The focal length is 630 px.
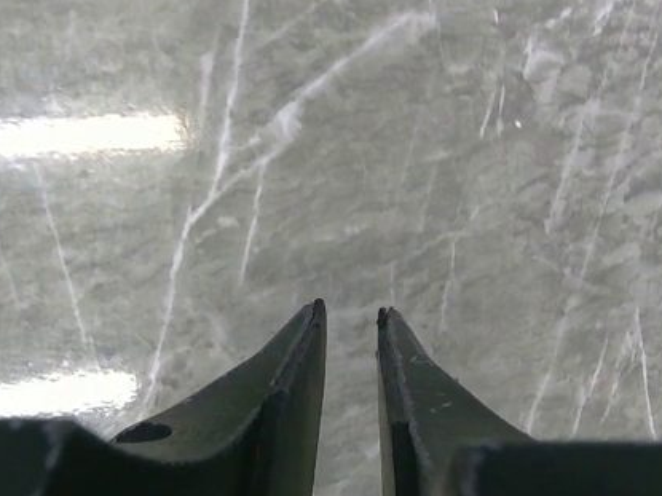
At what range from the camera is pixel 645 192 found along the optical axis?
34.0 cm

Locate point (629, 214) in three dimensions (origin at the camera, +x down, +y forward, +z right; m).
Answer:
(-0.019, 0.339, 0.167)

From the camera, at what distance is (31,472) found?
33mm

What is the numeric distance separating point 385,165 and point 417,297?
69 millimetres

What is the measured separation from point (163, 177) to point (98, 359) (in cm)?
8.8

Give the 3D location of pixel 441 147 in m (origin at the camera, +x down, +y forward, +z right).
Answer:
(-0.051, 0.315, 0.056)

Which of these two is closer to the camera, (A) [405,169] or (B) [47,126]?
(B) [47,126]

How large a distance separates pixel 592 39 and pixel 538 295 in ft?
0.467

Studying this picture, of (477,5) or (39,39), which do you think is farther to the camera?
(477,5)

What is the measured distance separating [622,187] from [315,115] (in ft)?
0.579

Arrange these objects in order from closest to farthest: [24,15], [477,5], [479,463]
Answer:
1. [479,463]
2. [24,15]
3. [477,5]

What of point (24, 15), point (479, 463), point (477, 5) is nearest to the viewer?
point (479, 463)

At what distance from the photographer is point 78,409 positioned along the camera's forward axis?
290 mm

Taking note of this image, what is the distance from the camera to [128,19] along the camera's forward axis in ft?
0.929

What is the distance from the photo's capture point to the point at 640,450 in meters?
0.032

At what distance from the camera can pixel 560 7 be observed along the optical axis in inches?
12.71

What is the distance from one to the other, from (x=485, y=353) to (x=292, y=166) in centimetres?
14.0

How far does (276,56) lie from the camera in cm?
29.7

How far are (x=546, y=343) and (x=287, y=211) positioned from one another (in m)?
0.158

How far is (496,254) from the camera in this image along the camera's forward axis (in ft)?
1.065

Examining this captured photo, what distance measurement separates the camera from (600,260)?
0.337 metres

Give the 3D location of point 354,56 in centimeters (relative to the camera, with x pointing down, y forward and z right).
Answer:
(-9.3, 30.4, 1.2)

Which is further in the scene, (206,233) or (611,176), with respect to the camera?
(611,176)
